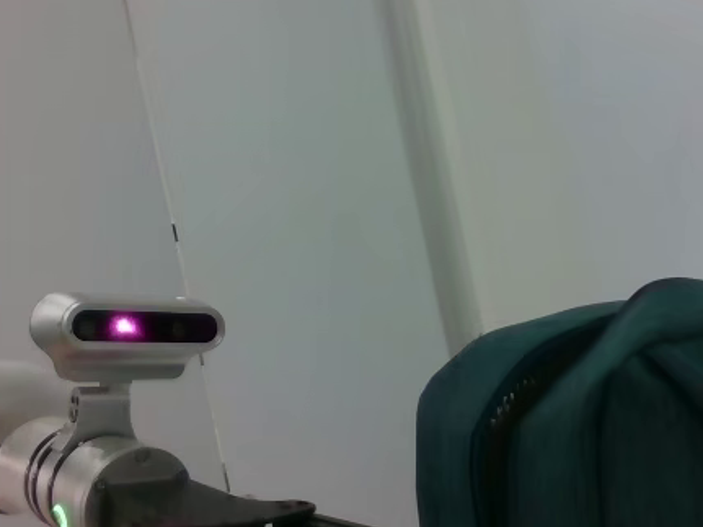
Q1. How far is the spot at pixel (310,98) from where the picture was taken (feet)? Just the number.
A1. 4.8

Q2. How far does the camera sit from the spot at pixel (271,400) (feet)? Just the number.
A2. 4.8

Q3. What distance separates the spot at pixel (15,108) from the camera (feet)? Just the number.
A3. 4.8

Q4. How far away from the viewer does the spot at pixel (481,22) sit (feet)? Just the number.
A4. 3.7

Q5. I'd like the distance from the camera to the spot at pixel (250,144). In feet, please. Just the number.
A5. 4.8

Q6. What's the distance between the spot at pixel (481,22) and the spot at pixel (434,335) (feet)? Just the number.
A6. 1.7

